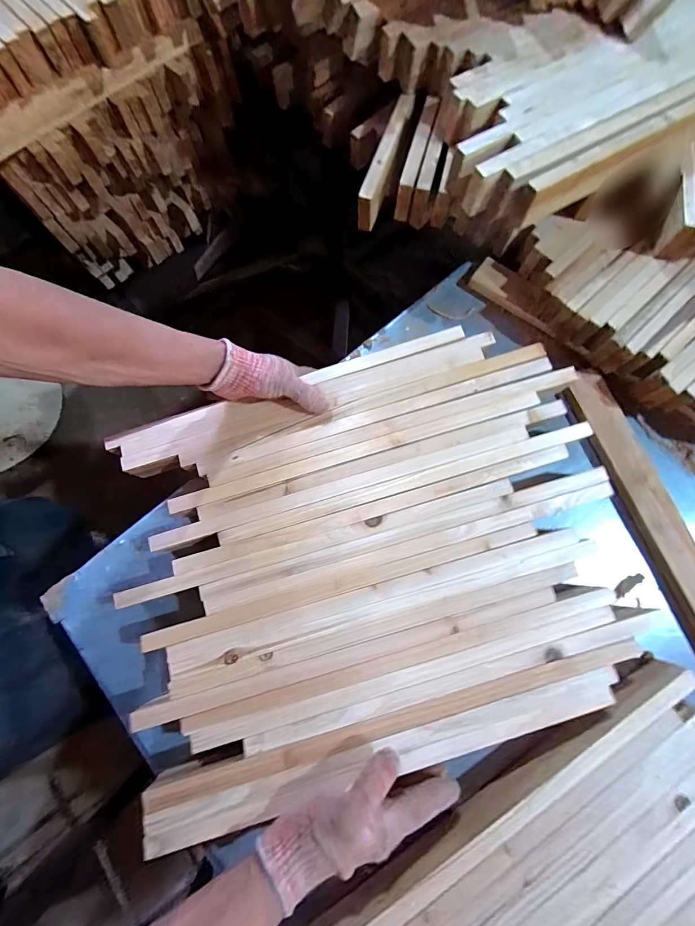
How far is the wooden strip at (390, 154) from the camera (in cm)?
50.1
